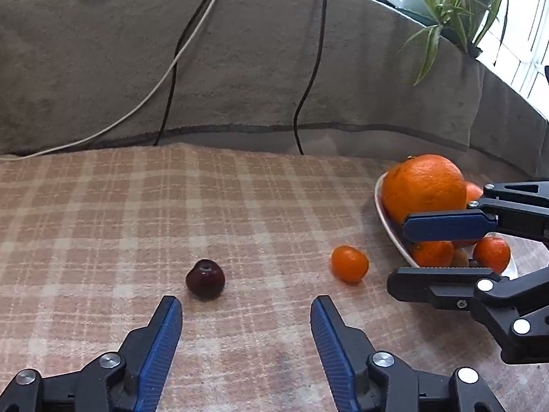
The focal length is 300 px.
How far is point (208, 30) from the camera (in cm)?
23.4
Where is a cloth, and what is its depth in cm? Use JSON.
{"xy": [37, 262], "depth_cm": 16.5}
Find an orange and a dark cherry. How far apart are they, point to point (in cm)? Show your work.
Orange: pixel (424, 183), depth ≈ 18.8 cm
Dark cherry: pixel (205, 280), depth ≈ 17.1 cm
Gap across the image ≈ 16.5 cm
Depth gap = 18.8 - 17.1 = 1.7 cm
Straight-line distance = sqrt(gap across the image^2 + depth gap^2) = sqrt(16.5^2 + 1.7^2) = 16.6 cm
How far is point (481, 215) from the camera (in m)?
0.134
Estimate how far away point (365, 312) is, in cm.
19.0
